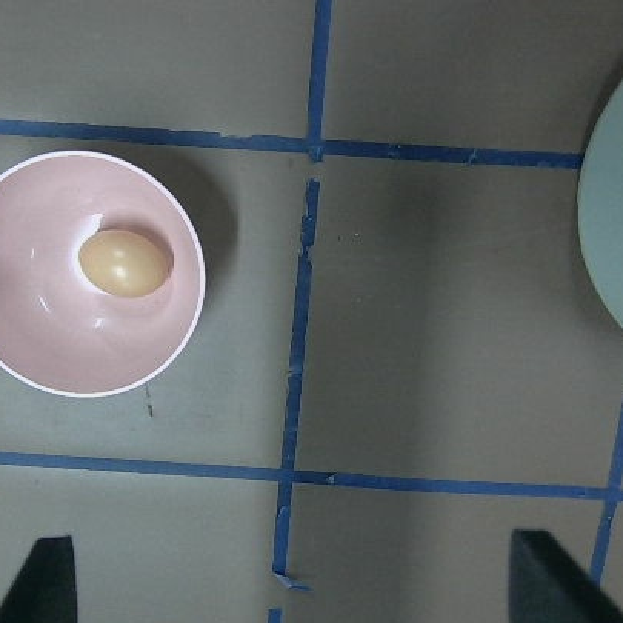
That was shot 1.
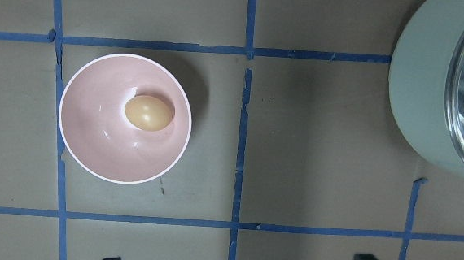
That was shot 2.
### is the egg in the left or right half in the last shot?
left

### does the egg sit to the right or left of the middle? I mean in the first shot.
left

